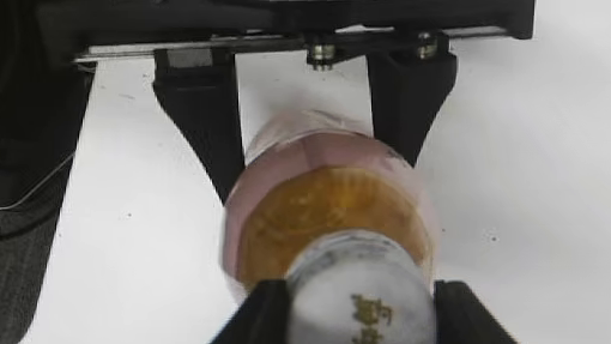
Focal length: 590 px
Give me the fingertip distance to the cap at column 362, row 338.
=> 1.6 centimetres
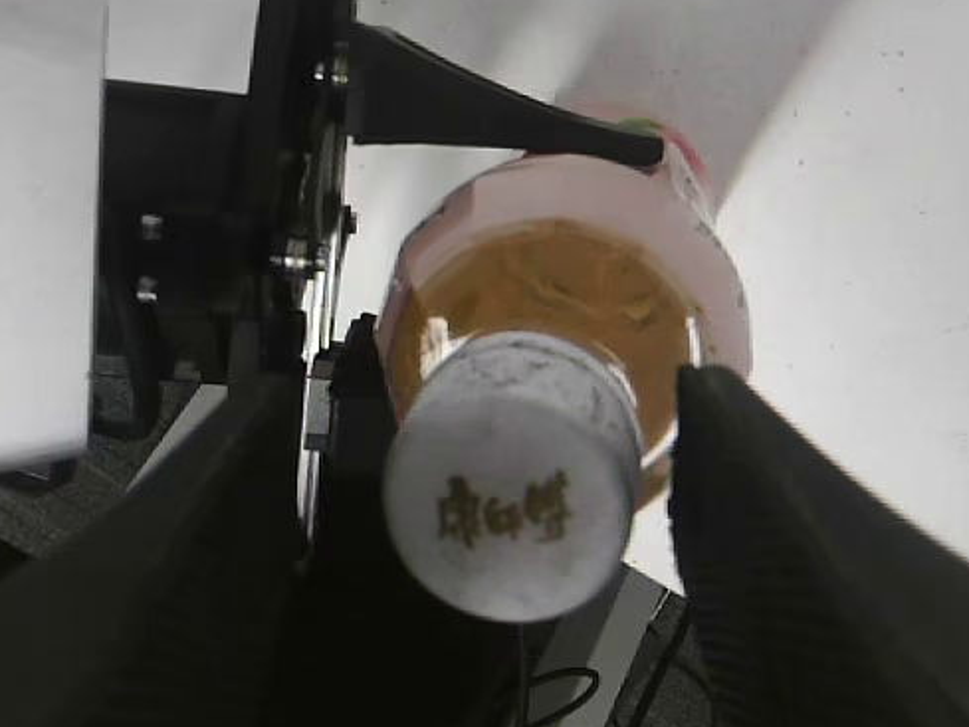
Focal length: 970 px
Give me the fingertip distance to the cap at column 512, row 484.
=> 1.6 centimetres
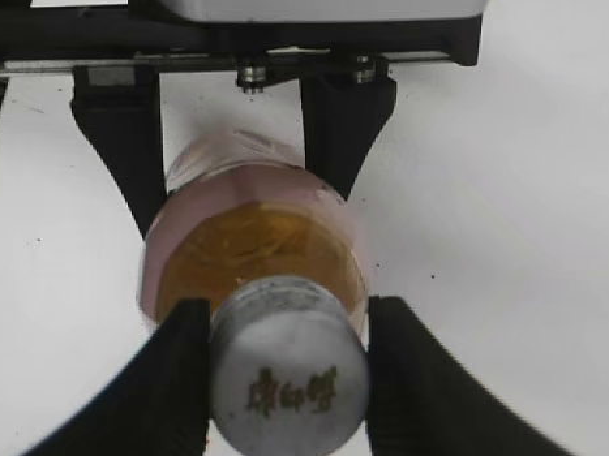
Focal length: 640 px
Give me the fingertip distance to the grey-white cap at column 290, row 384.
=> 1.5 centimetres
